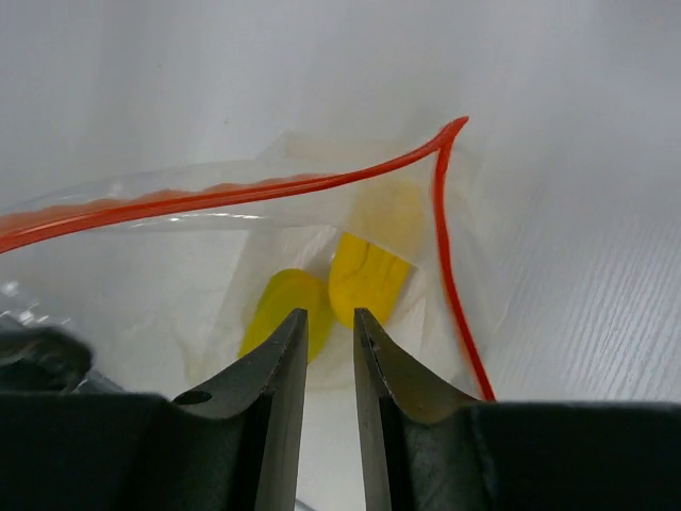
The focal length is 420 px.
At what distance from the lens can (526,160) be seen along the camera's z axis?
258 mm

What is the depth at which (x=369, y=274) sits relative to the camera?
10.68 inches

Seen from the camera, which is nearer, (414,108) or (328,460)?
(414,108)

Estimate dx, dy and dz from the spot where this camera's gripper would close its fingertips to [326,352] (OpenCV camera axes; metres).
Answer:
(-0.007, 0.052, 0.172)

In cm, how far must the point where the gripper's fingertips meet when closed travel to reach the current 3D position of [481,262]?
15.8

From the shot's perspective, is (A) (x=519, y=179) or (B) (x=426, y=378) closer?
(B) (x=426, y=378)

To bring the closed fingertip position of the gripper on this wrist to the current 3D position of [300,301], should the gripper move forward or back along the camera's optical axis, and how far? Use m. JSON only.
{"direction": "forward", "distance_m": 0.143}

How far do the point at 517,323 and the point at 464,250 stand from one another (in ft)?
0.188

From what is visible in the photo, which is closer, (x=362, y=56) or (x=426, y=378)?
(x=426, y=378)

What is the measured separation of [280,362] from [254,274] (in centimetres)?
25.3

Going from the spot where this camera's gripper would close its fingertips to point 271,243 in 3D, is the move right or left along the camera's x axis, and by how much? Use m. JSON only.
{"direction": "left", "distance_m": 0.051}

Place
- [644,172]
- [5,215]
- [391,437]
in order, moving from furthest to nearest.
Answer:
[5,215], [644,172], [391,437]

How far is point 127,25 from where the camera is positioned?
1.229 feet

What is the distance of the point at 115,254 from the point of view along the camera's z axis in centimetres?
40.0

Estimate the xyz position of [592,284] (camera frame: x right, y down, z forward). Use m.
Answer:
(0.152, 0.015, 0.249)

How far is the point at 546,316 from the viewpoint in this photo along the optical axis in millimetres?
260

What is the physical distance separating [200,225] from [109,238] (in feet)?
0.373

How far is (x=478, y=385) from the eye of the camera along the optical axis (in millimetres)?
278

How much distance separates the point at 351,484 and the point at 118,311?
0.270 metres

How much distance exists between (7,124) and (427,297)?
48.4 cm

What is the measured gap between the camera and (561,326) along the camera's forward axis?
257 mm

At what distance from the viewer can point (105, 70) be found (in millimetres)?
388

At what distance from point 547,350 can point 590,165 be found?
116mm

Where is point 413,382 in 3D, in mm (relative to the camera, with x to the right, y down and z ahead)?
(15, 25, 83)

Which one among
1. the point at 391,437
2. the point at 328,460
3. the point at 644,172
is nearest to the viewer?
the point at 391,437

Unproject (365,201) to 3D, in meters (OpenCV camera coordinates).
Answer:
(0.018, -0.041, 0.299)

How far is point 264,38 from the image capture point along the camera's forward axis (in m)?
0.322
